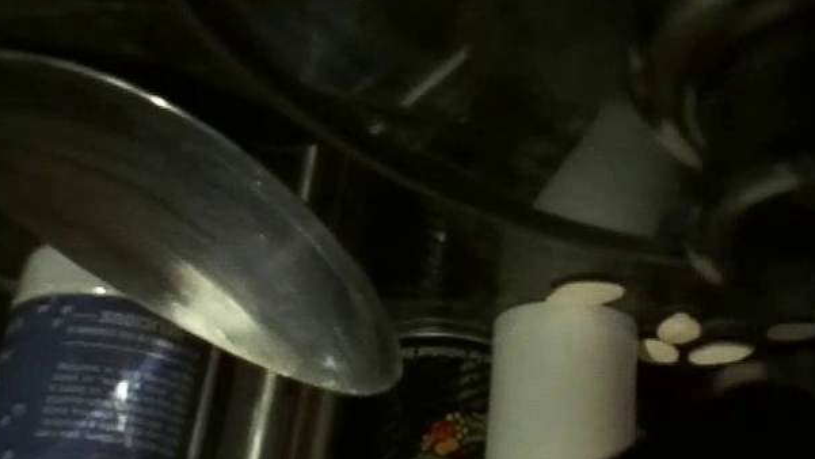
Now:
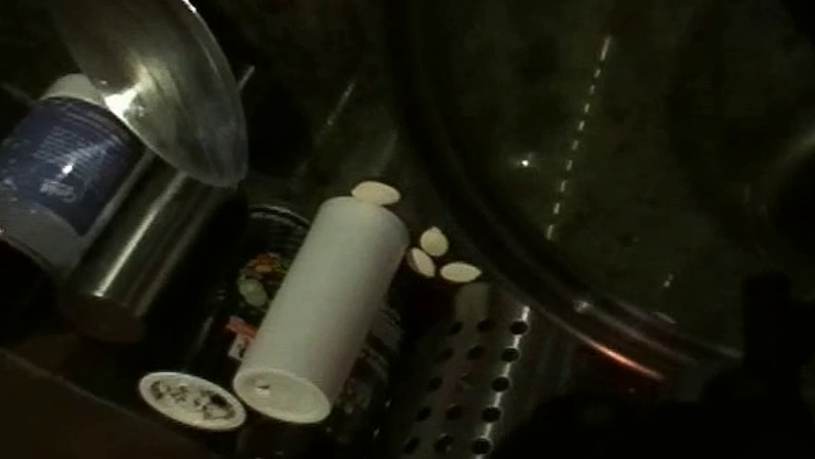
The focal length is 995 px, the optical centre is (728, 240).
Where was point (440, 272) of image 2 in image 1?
[687, 357]
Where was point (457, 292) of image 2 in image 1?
[716, 374]
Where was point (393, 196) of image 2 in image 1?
[614, 292]
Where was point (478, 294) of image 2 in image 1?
[749, 373]
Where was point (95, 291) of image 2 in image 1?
out of view
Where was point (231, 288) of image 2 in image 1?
out of view
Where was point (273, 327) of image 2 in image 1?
out of view
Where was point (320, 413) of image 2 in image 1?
out of view
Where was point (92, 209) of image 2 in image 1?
out of view
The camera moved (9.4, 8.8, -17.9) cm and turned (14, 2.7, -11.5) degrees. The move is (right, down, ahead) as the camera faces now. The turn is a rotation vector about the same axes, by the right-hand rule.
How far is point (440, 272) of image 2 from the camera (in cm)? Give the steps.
Same point in image 1: (687, 357)
Lens distortion: small
Without the rotation = (687, 357) rotated by (-14, -2.7, 11.5) degrees = (587, 599)
Disparity in y = 599 - 272 = 327 px
Pixels from centre = 599 - 240 = 359 px
Depth = (focal length × move down - pixels from centre × move ahead) / disparity = (995 × 8.8 - 359 × (-17.9)) / 327 = (8756 - (-6426.1)) / 327 = 15182.1 / 327 = 46.4 cm
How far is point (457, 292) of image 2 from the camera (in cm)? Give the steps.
Same point in image 1: (716, 374)
Lens distortion: small
Without the rotation = (716, 374) rotated by (-14, -2.7, 11.5) degrees = (613, 624)
Disparity in y = 624 - 292 = 332 px
Pixels from centre = 624 - 240 = 384 px
Depth = (focal length × move down - pixels from centre × move ahead) / disparity = (995 × 8.8 - 384 × (-17.9)) / 332 = (8756 - (-6873.6)) / 332 = 15629.6 / 332 = 47.1 cm
